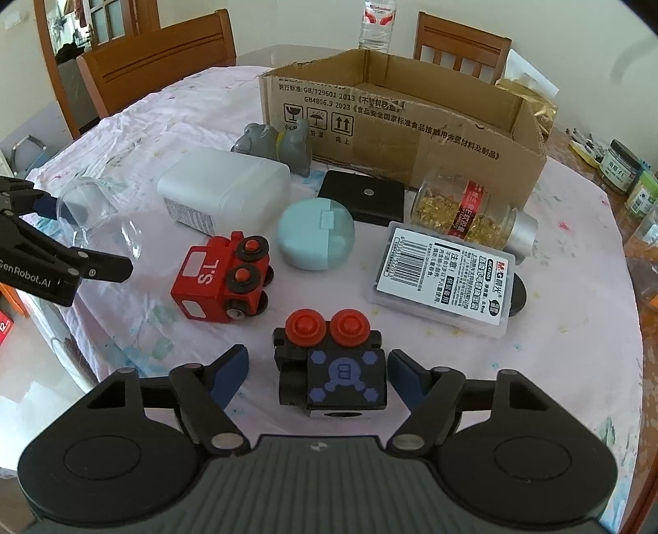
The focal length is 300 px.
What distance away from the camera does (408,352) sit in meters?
0.16

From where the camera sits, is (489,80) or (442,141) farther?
(489,80)

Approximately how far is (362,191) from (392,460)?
0.21 metres

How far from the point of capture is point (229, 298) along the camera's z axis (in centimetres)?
15.8

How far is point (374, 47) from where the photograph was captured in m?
0.45

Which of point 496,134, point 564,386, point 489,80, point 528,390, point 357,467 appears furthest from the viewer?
point 489,80

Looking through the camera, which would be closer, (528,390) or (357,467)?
(357,467)

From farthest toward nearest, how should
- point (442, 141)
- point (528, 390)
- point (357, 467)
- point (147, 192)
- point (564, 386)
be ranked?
point (147, 192) → point (442, 141) → point (564, 386) → point (528, 390) → point (357, 467)

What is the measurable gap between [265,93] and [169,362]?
23.7 centimetres

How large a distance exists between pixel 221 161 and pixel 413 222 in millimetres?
151

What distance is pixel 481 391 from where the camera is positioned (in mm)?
79

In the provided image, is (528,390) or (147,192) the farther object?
(147,192)

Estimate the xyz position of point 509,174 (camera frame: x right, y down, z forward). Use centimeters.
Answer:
(14.2, -8.0, 18.5)

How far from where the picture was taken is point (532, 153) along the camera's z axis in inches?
6.46

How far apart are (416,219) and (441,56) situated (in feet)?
3.96

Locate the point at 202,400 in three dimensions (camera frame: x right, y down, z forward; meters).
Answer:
(-0.030, 0.031, 0.072)

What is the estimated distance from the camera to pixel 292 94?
22.9 centimetres

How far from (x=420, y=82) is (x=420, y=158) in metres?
0.25

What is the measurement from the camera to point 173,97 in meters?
0.39

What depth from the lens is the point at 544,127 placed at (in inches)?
15.30

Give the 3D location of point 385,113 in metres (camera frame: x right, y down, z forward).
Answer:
(0.051, -0.129, 0.206)

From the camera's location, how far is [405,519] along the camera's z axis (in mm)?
36

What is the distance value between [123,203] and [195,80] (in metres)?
0.38
